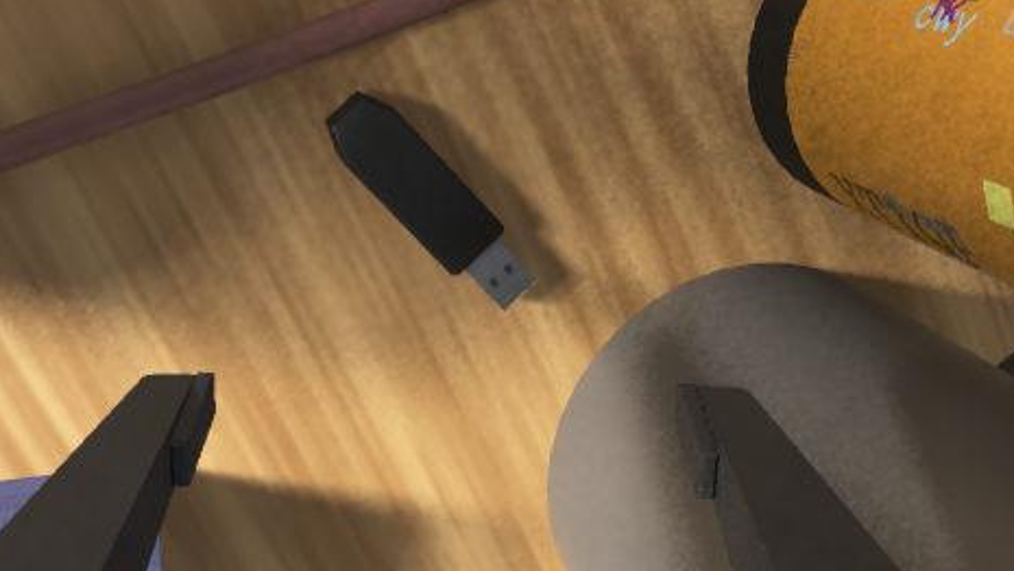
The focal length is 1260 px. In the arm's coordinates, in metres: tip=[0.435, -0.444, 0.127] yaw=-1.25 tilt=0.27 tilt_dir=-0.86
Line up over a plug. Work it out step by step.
Plug: at (426, 195)
Where the gripper would land: (341, 221)
Error right in the image ≈ 0.013 m
Error up in the image ≈ 0.007 m
Image right, in the arm's axes = (cos(yaw), sin(yaw)) = (cos(-1.25), sin(-1.25)) = (0.315, -0.949)
Image up, in the arm's axes = (-sin(yaw), cos(yaw)) = (0.949, 0.315)
Move = error right × image right + error up × image up = 0.013 × (0.315, -0.949) + 0.007 × (0.949, 0.315) = (0.011, -0.010) m
Goal = tip + move = (0.435, -0.444) + (0.011, -0.010) = (0.446, -0.454) m
Distance to move = √(0.011² + (-0.010)²) = 0.015 m
Already lined up (within 0.02 m)? 0.015 < 0.02, so yes
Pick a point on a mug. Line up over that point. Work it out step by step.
Mug: at (923, 480)
Where the gripper would land: (341, 221)
Error right in the image ≈ 0.066 m
Error up in the image ≈ -0.017 m
Image right, in the arm's axes = (cos(yaw), sin(yaw)) = (cos(-1.25), sin(-1.25)) = (0.315, -0.949)
Image up, in the arm's axes = (-sin(yaw), cos(yaw)) = (0.949, 0.315)
Move = error right × image right + error up × image up = 0.066 × (0.315, -0.949) + (-0.017) × (0.949, 0.315) = (0.005, -0.068) m
Goal = tip + move = (0.435, -0.444) + (0.005, -0.068) = (0.440, -0.512) m
Distance to move = √(0.005² + (-0.068)²) = 0.068 m
Already lined up (within 0.02 m)? 0.068 ≥ 0.02, so no
